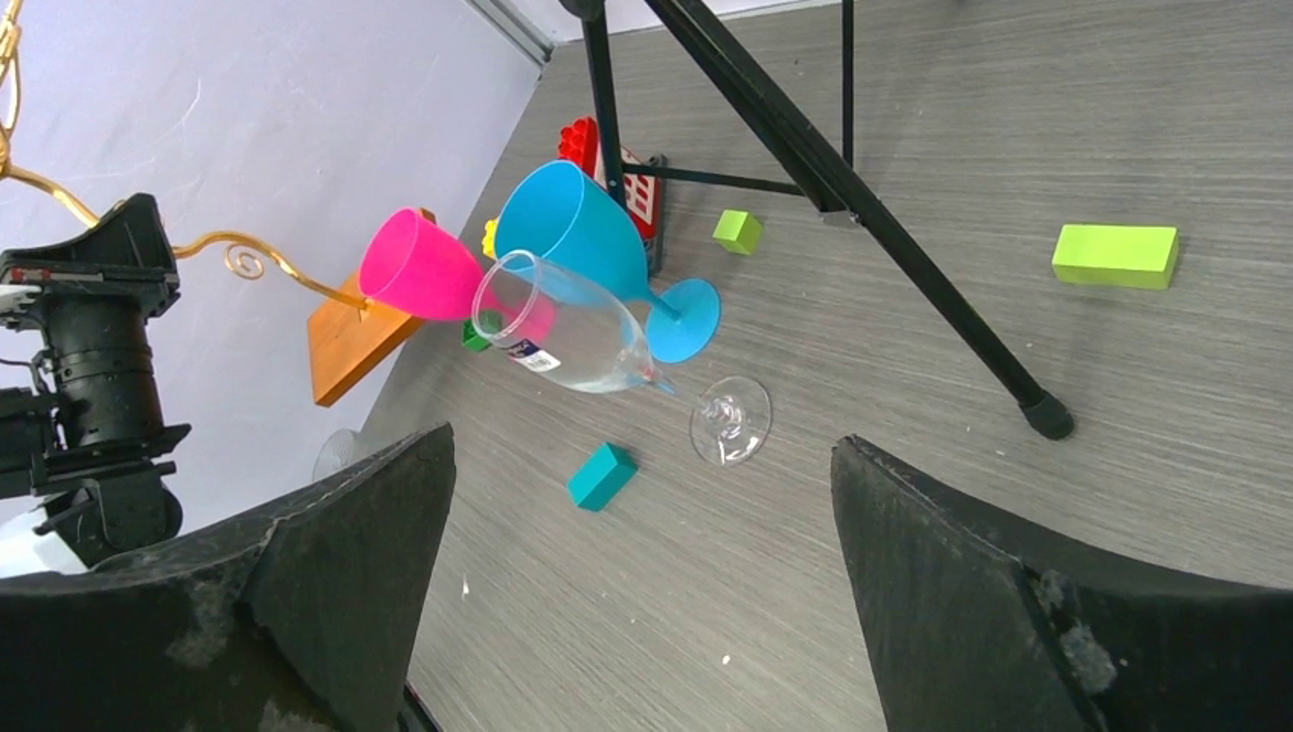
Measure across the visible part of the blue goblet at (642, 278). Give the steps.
Physical size ≈ 18.5 cm
Opposite edges: (511, 195), (717, 326)
Size in pixels = √((717 - 511)² + (326 - 195)²) = 244 px
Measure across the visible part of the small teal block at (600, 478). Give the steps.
Physical size ≈ 5.6 cm
Opposite edges: (576, 505), (624, 452)
Size in pixels = √((624 - 576)² + (505 - 452)²) = 72 px
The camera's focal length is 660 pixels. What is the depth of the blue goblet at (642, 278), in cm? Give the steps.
Depth = focal length × physical size / size in pixels = 660 × 18.5 / 244 = 50.0 cm
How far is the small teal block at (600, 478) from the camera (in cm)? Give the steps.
Depth = focal length × physical size / size in pixels = 660 × 5.6 / 72 = 51.3 cm
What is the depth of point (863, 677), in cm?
36.2
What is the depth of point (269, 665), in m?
0.079
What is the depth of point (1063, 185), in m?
0.389
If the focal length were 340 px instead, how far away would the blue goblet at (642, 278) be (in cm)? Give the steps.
Depth = focal length × physical size / size in pixels = 340 × 18.5 / 244 = 25.8 cm
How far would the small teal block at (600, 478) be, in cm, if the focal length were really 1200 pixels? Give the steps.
Depth = focal length × physical size / size in pixels = 1200 × 5.6 / 72 = 93.3 cm
